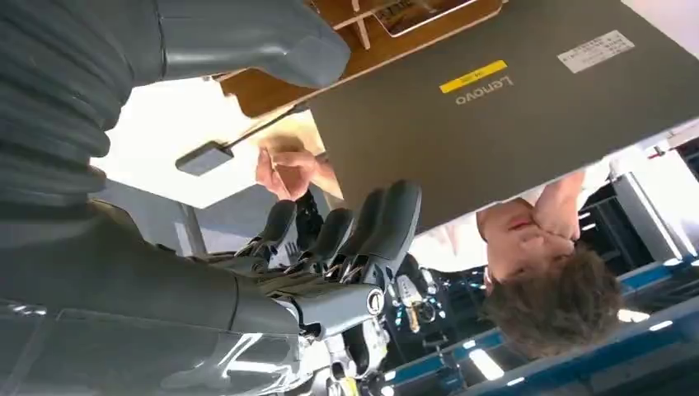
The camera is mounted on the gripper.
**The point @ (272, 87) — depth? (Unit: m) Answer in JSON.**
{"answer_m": 0.248}

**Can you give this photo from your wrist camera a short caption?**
Upside-down view of someone at a laptop

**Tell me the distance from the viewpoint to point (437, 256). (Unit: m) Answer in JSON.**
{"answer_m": 0.816}

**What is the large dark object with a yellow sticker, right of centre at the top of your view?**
A Lenovo laptop

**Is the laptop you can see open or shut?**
The laptop is open.

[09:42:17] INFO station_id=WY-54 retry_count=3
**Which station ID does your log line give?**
The station ID in the log line is WY-54.

